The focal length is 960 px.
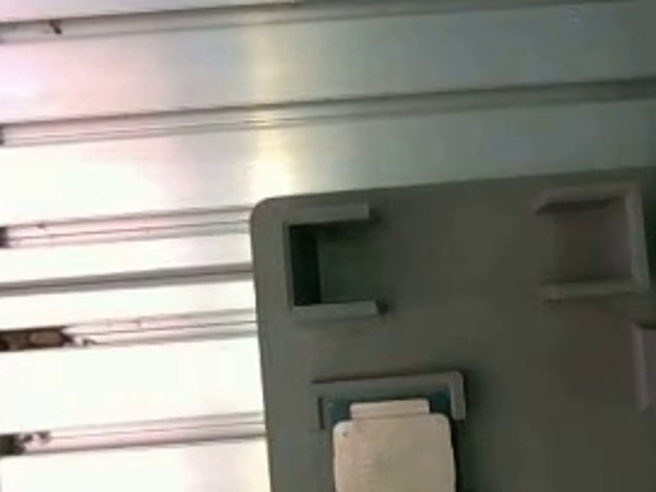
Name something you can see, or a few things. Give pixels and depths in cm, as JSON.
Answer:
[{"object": "cpu", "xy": [396, 461], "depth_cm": 34.4}]

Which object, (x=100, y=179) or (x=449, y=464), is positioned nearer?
(x=449, y=464)

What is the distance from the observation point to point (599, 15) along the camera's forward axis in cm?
36.3

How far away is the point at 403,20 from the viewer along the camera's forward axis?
0.371m

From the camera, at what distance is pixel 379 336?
0.360 meters

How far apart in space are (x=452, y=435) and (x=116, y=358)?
13.2cm

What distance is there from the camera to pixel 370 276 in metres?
0.362

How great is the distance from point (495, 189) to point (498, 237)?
0.018 m

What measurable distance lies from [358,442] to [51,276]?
135 mm

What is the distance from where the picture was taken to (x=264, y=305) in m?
0.366

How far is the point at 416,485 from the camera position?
0.343 metres

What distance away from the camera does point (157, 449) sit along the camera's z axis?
37.4 centimetres

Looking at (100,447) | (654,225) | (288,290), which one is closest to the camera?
(288,290)

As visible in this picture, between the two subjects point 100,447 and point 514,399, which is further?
point 100,447

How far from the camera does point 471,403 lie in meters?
0.356

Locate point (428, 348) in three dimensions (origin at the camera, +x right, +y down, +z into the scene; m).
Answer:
(0.038, 0.039, 0.358)

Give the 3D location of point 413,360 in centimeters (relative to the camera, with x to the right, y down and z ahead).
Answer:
(3.3, 4.3, 35.9)

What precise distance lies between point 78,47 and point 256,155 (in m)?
0.081
